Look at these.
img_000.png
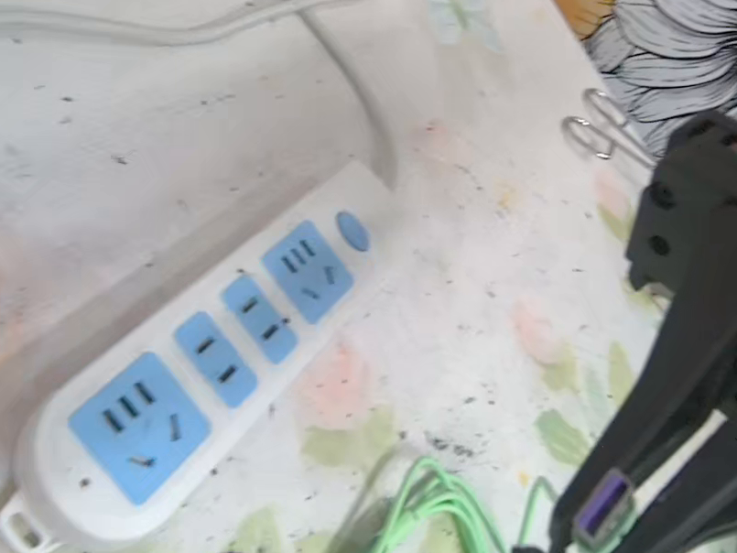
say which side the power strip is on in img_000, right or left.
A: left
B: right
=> A: left
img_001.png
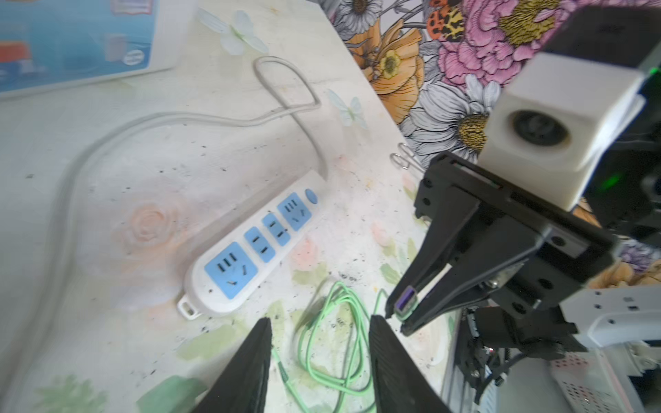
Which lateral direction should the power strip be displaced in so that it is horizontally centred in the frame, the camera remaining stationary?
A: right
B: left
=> A: right
